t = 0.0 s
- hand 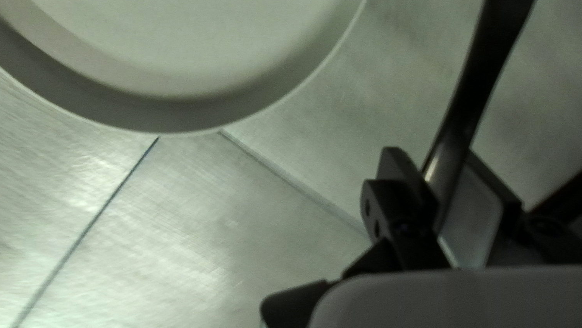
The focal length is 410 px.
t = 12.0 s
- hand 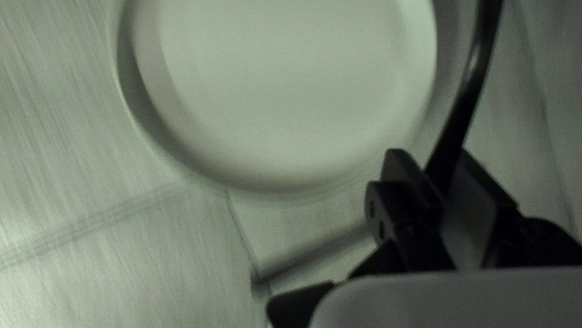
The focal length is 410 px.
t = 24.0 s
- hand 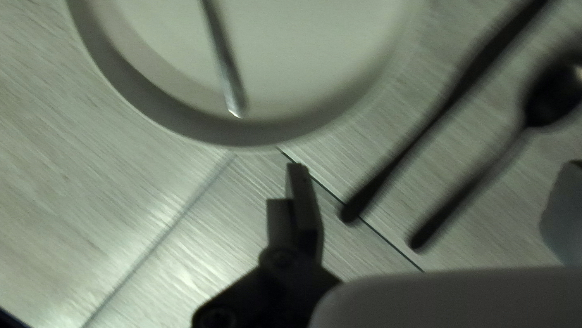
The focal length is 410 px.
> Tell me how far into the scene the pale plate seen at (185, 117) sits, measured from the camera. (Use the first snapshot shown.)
Looking through the camera, the pale plate seen at (185, 117) is about 10.9 inches away.
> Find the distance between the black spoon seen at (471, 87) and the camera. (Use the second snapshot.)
The z-distance from the camera to the black spoon seen at (471, 87) is 5.7 inches.
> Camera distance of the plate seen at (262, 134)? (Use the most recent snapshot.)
Looking through the camera, the plate seen at (262, 134) is about 12.7 inches away.
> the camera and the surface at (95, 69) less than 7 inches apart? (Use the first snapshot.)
no
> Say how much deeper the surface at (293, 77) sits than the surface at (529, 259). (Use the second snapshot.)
Compared with the surface at (529, 259), the surface at (293, 77) is farther from the lens by 9.0 inches.
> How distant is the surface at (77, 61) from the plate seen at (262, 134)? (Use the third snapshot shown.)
The real-world distance between the plate seen at (262, 134) and the surface at (77, 61) is approximately 6.1 inches.
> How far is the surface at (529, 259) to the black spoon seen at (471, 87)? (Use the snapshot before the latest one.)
Going straight from the surface at (529, 259) to the black spoon seen at (471, 87) covers 2.3 inches.
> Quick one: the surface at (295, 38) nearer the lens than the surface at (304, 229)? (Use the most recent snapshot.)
no
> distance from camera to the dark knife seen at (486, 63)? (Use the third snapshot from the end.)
The z-distance from the camera to the dark knife seen at (486, 63) is 4.6 inches.
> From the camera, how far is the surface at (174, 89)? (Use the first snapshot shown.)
The camera is separated from the surface at (174, 89) by 10.9 inches.
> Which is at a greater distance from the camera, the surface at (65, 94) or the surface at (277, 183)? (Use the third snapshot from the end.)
Looking at the surface at (65, 94) and the surface at (277, 183), the one further back is the surface at (277, 183).
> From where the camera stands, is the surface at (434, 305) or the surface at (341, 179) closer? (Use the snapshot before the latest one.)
Of the surface at (434, 305) and the surface at (341, 179), nearest the camera position is the surface at (434, 305).
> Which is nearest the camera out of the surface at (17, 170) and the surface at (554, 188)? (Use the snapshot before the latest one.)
Of the surface at (17, 170) and the surface at (554, 188), the lower depth value goes to the surface at (17, 170).
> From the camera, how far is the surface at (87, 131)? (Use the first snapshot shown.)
The range from the camera to the surface at (87, 131) is 11.1 inches.
